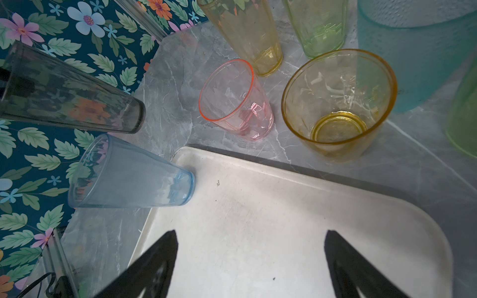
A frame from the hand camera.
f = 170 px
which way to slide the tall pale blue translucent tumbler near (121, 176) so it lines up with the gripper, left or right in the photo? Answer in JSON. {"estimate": "right"}
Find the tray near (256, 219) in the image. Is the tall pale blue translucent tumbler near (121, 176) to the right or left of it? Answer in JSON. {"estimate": "left"}
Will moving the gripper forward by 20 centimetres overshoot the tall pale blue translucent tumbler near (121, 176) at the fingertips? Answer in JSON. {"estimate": true}
